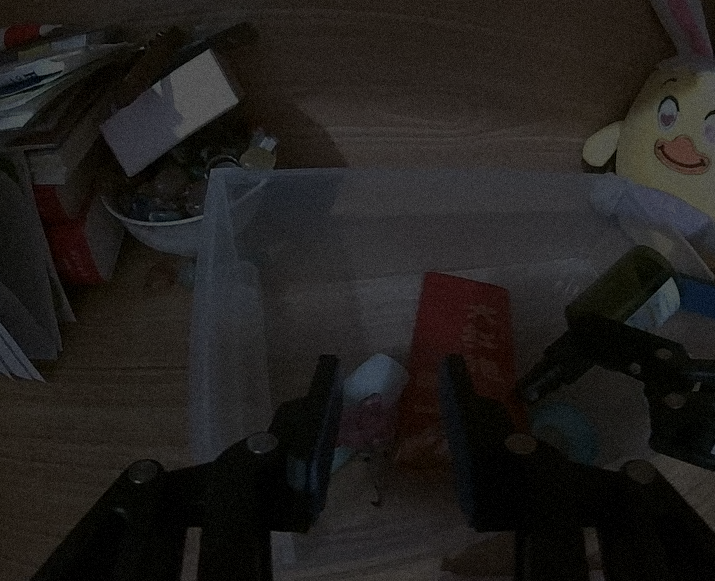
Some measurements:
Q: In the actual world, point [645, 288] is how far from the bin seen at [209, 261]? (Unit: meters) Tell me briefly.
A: About 0.182 meters.
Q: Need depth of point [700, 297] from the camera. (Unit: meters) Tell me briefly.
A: Close to 0.145 meters.
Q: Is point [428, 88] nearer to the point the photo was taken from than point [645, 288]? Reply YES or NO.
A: NO
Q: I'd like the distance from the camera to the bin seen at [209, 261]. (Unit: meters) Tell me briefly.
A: The bin seen at [209, 261] sits about 0.135 meters away.
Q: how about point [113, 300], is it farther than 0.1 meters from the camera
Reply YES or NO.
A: YES
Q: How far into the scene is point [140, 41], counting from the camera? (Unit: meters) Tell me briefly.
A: Roughly 0.196 meters.
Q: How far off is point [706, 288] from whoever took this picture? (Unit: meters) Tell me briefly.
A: 0.142 meters from the camera.
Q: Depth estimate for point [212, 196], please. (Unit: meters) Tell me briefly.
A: It's about 0.158 meters away.
